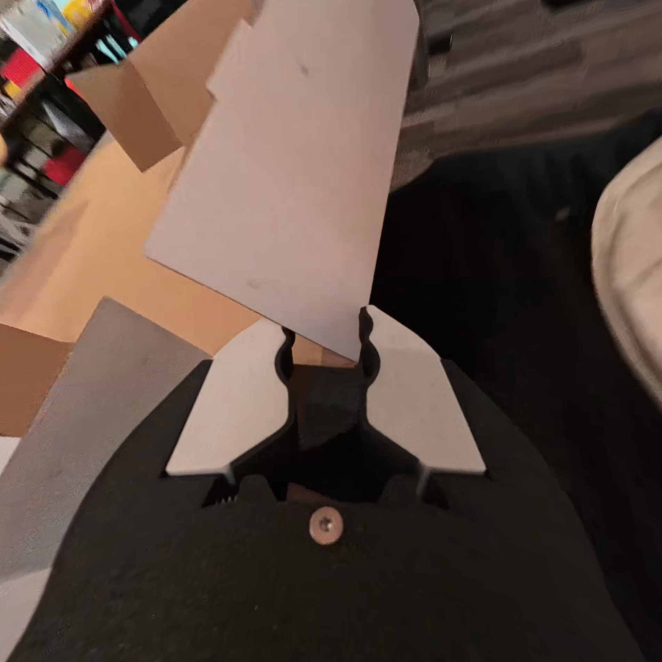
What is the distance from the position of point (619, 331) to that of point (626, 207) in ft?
0.263

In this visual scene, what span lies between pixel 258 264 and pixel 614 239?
226 millimetres

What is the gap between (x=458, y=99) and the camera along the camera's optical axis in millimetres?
1195

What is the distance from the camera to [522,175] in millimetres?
249

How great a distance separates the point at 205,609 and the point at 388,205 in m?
0.379

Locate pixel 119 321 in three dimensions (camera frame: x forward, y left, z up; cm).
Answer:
(13.7, 10.4, 0.5)

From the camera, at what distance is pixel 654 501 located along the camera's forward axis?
14.3 centimetres

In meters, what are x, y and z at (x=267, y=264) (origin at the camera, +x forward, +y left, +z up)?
(0.106, 0.024, 0.025)

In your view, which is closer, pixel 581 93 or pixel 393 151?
pixel 393 151

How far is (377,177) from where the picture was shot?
15.2cm

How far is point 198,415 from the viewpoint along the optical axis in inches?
2.90

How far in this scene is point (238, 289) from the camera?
0.324 ft

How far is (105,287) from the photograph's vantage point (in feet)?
1.069

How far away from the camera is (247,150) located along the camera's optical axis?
104 mm

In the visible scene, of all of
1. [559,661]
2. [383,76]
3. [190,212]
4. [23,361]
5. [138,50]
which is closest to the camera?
[559,661]

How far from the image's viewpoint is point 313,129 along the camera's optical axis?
125mm

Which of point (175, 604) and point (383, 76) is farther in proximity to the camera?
point (383, 76)

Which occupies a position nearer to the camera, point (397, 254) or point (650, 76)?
point (397, 254)

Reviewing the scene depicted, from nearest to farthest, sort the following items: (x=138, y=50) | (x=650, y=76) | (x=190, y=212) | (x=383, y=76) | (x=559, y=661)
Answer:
(x=559, y=661), (x=190, y=212), (x=383, y=76), (x=138, y=50), (x=650, y=76)

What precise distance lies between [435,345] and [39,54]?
3120mm

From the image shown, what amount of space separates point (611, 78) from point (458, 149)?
0.481 meters

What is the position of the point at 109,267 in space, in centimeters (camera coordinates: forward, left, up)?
(34.5, 27.4, 7.8)

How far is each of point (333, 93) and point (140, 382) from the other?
0.175 metres
